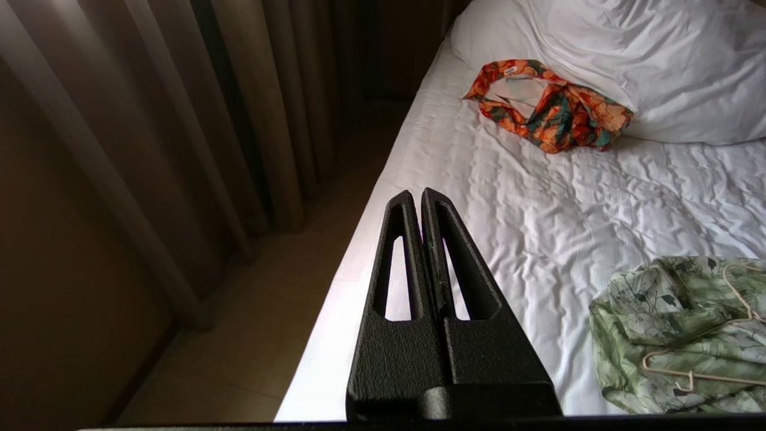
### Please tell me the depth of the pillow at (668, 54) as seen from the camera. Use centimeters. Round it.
That's 96 centimeters.

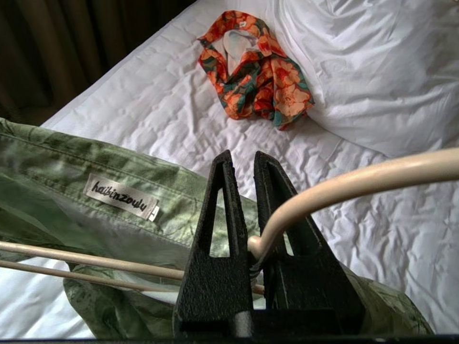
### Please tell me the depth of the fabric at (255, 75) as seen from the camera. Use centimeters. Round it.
That's 82 centimeters.

